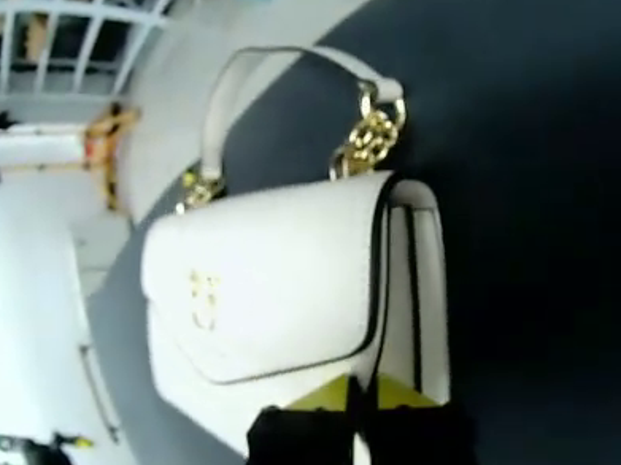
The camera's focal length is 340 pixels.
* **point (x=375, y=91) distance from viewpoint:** 0.14 m
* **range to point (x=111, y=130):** 2.93 m
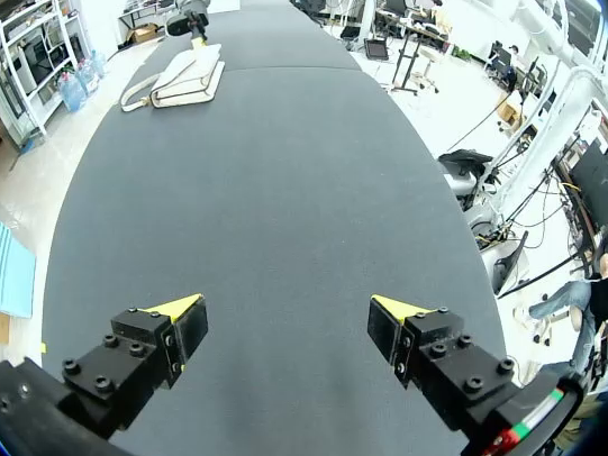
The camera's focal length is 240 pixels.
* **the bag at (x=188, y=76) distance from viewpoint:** 0.37 m
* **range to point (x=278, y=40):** 0.63 m
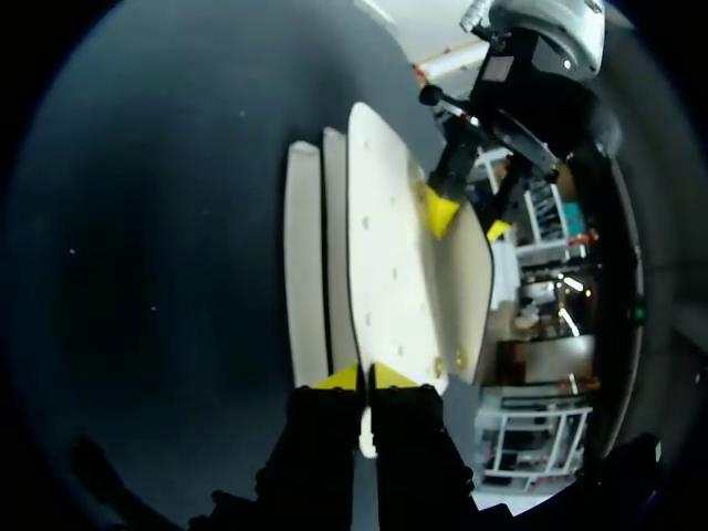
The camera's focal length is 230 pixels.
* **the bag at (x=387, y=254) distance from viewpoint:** 0.14 m
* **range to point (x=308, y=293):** 0.14 m
